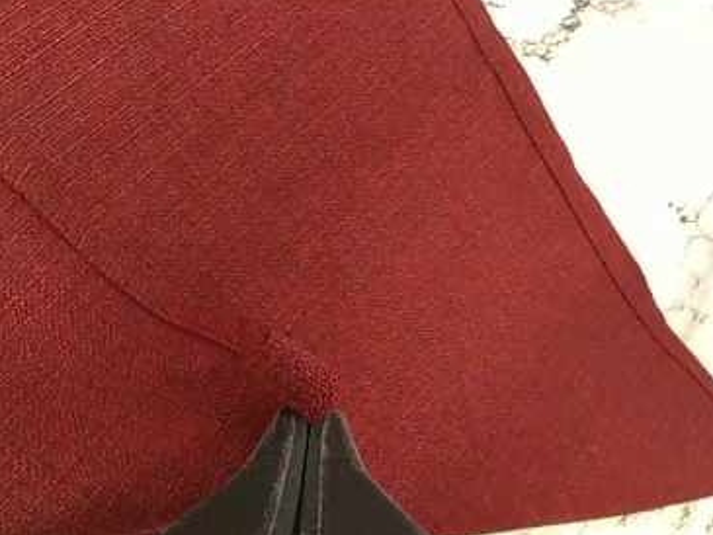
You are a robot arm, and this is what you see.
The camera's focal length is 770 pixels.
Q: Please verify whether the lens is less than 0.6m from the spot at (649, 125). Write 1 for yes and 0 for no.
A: 1
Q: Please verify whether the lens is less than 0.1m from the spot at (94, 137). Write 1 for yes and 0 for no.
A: 0
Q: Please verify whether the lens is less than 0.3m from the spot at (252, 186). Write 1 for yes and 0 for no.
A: 1
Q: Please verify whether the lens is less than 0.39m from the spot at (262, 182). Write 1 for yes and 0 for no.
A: 1
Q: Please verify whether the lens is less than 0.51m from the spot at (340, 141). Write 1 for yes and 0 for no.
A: 1
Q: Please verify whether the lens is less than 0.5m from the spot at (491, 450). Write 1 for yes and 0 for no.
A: 1
